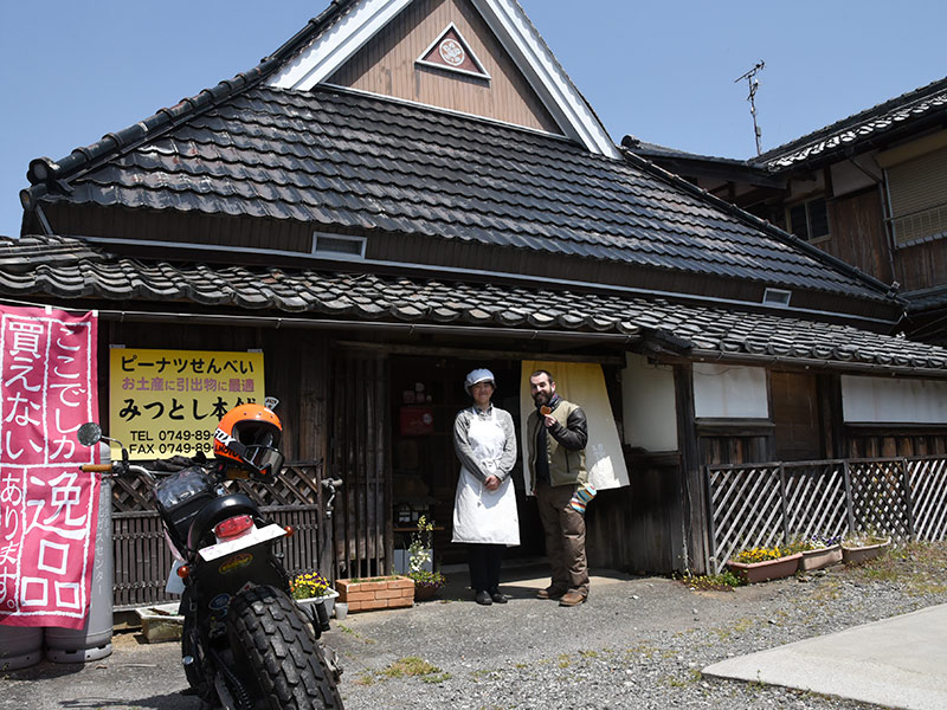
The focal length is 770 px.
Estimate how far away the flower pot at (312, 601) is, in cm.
622.3
